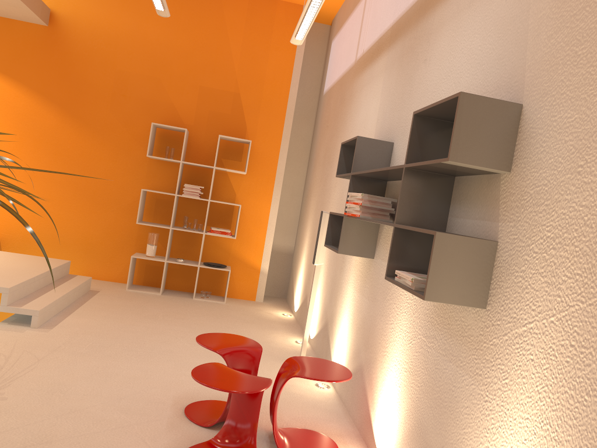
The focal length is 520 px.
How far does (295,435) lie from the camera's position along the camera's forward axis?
300cm

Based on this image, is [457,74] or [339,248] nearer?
[457,74]

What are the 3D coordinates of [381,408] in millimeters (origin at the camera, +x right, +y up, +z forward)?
(466, -1032, 2902)

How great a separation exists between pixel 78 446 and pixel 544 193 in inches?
93.2

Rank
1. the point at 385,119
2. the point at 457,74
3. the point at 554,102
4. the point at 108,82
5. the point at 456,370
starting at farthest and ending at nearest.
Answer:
the point at 108,82 > the point at 385,119 > the point at 457,74 > the point at 456,370 > the point at 554,102

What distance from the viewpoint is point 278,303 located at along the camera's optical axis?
684 cm

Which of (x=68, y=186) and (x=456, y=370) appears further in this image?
(x=68, y=186)

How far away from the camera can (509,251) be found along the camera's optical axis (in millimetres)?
1886

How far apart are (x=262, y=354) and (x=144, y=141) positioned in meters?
3.31

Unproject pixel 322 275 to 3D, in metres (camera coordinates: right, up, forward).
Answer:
(0.23, -0.49, 5.01)

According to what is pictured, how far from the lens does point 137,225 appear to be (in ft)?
21.2

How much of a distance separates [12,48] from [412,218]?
5804 millimetres

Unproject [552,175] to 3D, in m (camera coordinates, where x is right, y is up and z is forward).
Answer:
(0.84, 0.16, 1.70)

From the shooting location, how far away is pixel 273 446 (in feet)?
9.33

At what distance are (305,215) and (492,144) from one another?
4.74m

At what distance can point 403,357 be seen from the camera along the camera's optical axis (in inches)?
107

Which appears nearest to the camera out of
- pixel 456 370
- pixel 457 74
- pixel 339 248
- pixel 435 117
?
pixel 456 370

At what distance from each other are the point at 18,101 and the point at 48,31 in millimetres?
911

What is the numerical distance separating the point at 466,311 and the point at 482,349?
0.20m

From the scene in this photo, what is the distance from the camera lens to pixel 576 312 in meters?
1.49

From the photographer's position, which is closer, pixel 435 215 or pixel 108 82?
pixel 435 215

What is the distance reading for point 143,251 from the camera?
6503 mm

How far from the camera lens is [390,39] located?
3.92m
